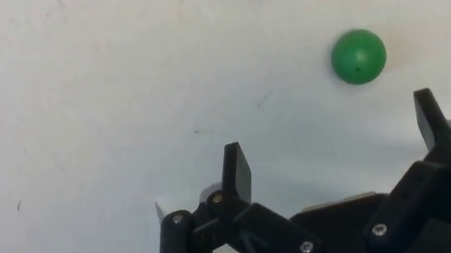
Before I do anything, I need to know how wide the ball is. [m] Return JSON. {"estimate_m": 0.044}
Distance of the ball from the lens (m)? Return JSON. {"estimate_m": 0.398}
